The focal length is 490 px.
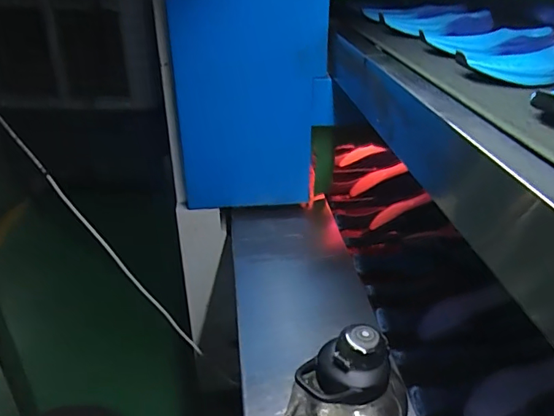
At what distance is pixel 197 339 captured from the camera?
48.35 inches

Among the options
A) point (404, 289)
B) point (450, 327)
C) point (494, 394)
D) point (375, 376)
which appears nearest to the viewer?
point (375, 376)

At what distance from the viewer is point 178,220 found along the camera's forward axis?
3.582 ft

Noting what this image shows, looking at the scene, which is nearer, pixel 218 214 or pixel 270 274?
pixel 270 274

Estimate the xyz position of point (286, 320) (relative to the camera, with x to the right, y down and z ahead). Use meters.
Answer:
(0.016, 0.192, 0.837)

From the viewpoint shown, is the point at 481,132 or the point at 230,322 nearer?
the point at 481,132

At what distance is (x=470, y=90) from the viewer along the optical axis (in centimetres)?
64.1

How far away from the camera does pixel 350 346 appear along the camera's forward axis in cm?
49.4

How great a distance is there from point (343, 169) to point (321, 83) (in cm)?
40.3

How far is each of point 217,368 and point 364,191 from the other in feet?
1.89

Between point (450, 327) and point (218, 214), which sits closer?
point (450, 327)

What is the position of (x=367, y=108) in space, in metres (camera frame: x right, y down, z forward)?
(0.152, -0.167, 0.818)

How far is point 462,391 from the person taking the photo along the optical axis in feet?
2.41

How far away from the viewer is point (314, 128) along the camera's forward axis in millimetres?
1027

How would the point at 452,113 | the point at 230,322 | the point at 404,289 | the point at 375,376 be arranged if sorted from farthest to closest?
the point at 230,322
the point at 404,289
the point at 452,113
the point at 375,376

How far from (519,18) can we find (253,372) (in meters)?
1.12

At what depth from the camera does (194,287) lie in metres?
1.19

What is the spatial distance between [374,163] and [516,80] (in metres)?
0.66

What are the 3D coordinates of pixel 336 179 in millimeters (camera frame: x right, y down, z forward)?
(158, -76, 1291)

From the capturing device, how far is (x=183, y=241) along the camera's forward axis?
3.718ft

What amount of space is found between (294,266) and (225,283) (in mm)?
276

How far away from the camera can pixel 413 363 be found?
2.622 feet

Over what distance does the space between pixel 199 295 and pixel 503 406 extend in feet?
2.39
